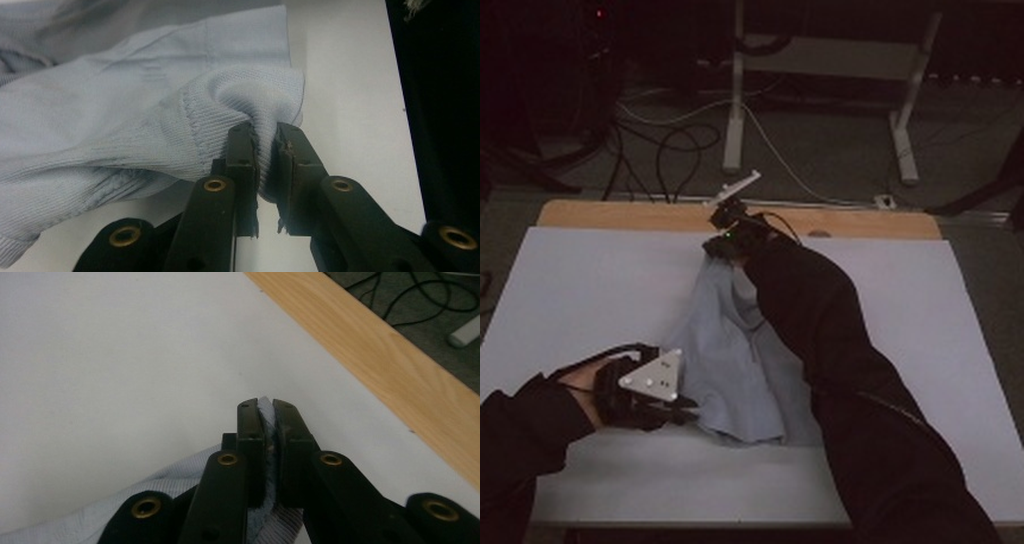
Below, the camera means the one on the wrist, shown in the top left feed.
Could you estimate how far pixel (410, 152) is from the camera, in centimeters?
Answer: 18.4 centimeters
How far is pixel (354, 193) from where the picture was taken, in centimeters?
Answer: 6.9 centimeters
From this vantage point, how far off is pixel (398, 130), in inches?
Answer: 7.5 inches
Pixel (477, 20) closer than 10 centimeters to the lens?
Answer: no
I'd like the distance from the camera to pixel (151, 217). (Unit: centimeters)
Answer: 18.6 centimeters
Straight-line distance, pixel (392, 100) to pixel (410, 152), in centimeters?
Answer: 4.2 centimeters
